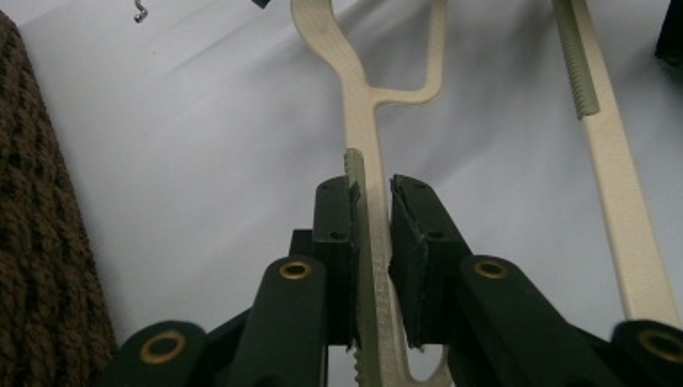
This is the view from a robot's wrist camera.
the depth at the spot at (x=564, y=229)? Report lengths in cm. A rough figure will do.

around 15cm

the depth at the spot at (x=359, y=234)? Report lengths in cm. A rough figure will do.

around 9cm

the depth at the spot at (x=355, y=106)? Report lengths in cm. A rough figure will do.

around 13cm

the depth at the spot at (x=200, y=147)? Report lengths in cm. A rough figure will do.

around 20cm

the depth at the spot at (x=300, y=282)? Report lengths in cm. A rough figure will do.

around 7cm

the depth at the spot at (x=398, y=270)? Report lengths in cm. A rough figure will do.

around 9cm

